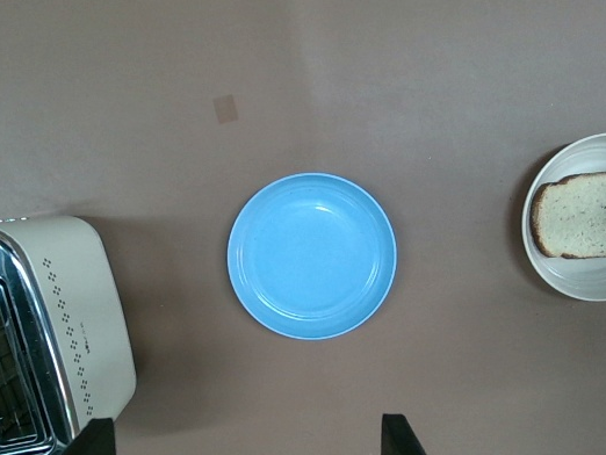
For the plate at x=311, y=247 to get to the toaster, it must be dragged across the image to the left.
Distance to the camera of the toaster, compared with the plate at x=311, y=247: closer.
